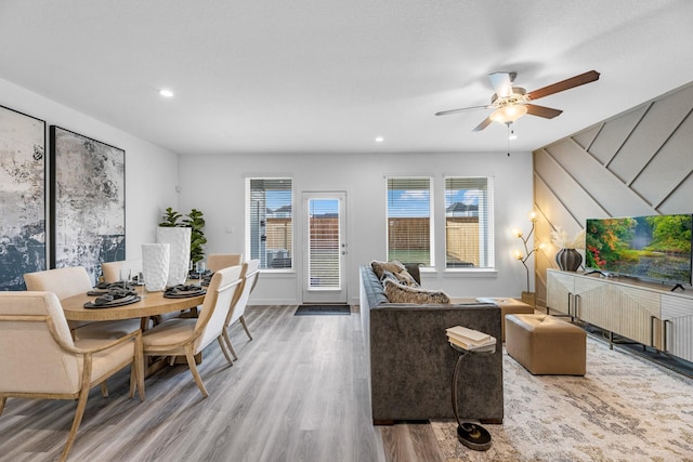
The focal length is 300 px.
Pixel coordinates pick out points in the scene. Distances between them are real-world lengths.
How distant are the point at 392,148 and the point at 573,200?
2763mm

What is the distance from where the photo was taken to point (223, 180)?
532cm

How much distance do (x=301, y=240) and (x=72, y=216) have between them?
2988mm

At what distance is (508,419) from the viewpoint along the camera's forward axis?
202 centimetres

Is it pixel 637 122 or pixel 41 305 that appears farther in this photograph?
pixel 637 122

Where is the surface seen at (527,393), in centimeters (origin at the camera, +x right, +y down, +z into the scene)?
(139, 125, 233)

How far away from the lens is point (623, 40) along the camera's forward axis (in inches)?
84.1

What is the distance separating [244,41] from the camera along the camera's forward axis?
2.15 m

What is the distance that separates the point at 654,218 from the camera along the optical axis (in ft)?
9.82

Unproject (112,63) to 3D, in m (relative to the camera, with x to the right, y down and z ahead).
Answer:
(-1.87, -1.34, 2.41)

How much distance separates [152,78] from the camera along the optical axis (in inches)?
105

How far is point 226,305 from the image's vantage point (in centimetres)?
259

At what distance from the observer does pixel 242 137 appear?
436 cm

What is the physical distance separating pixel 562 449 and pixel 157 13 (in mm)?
3522

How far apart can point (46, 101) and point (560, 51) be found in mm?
4678

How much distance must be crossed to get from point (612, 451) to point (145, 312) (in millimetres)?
2929

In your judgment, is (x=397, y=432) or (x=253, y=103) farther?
(x=253, y=103)

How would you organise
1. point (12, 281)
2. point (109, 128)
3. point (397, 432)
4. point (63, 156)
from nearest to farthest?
point (397, 432)
point (12, 281)
point (63, 156)
point (109, 128)

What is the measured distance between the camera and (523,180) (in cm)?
528

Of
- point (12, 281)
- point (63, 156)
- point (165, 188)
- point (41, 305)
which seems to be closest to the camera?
point (41, 305)

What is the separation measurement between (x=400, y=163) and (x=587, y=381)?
385 centimetres

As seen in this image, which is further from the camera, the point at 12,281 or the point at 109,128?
the point at 109,128

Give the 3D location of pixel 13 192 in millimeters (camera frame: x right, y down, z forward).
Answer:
(-2924, -342, 2660)
